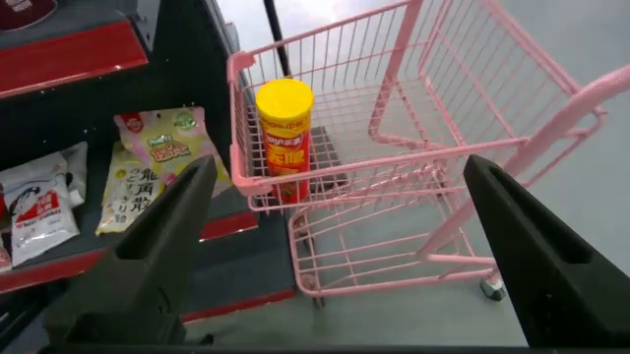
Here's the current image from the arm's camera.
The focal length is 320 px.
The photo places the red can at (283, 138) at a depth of 40.3 centimeters.
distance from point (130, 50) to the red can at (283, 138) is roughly 18.6 centimeters
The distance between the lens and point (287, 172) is 46.5 centimeters.
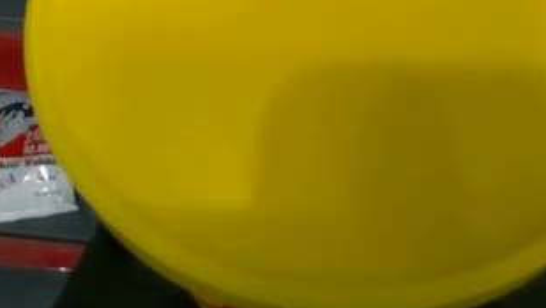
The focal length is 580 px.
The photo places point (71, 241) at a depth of 72.3 centimeters.
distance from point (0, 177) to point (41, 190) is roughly 5.3 centimeters
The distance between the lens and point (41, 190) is 72.4 centimeters.
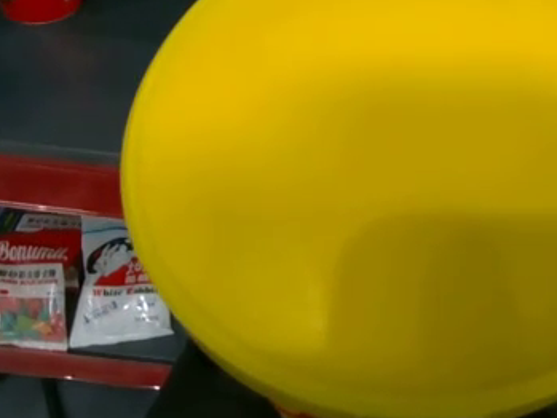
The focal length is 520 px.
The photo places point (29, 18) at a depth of 48.2 centimeters.
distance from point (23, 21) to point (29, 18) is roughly 0.8 centimeters
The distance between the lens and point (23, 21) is 48.6 centimeters.
